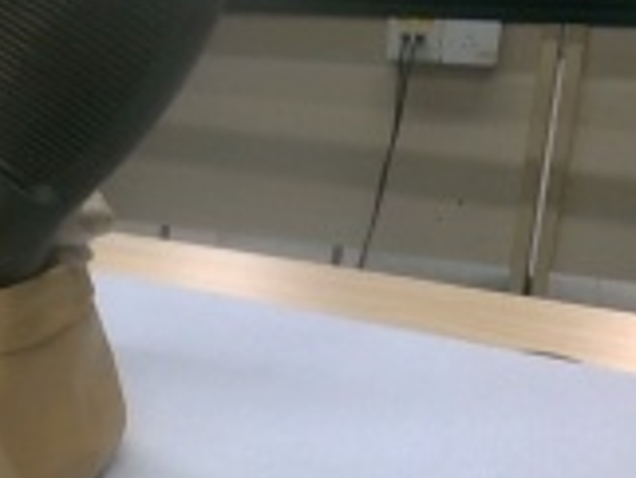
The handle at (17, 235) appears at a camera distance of 9 in.
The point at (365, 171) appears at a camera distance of 61 in.
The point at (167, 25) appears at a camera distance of 8 in.
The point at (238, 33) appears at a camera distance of 61 in.
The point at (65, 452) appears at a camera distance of 10 in.
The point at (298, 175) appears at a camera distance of 63 in.
